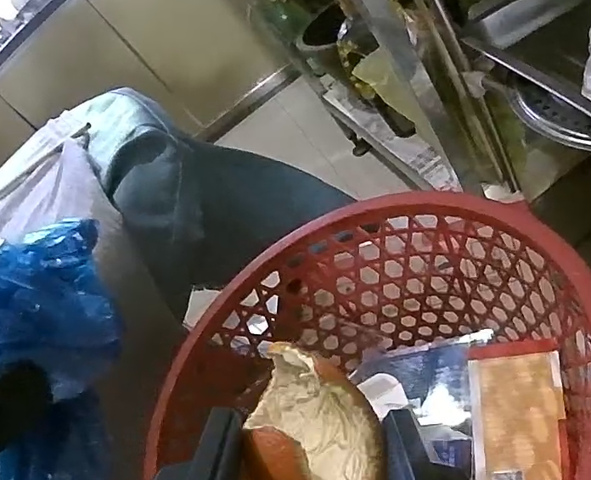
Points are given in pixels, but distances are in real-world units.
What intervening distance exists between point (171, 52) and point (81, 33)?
305 mm

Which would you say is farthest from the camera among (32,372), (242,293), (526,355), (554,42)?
(554,42)

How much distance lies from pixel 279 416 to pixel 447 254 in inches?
7.69

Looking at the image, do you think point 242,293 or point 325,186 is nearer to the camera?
point 242,293

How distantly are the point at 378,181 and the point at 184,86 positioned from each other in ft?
2.744

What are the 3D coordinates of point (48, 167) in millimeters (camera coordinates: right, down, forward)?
(-300, -93, 585)

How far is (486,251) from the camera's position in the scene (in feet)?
0.859

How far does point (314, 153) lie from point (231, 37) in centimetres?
55.2

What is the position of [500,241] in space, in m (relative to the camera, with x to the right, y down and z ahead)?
(0.102, -0.001, 0.247)

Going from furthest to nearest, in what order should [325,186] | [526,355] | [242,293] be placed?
1. [325,186]
2. [242,293]
3. [526,355]

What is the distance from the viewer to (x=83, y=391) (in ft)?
0.473

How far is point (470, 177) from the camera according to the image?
63.1 cm

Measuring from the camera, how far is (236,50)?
1674 mm

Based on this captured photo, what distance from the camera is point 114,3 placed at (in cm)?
147.7

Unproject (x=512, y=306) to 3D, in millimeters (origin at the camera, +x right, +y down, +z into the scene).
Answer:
(121, 36, 273)

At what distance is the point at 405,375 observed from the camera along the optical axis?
31.6 cm

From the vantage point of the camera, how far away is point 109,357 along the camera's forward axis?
5.82 inches

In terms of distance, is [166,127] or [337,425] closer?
[337,425]

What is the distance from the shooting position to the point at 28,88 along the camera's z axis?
1.527 metres

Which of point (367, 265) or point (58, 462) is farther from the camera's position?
point (367, 265)

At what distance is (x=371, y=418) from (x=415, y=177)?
31.41 inches

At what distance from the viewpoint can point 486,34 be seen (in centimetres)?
46.7

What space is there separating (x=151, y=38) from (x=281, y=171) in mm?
1257
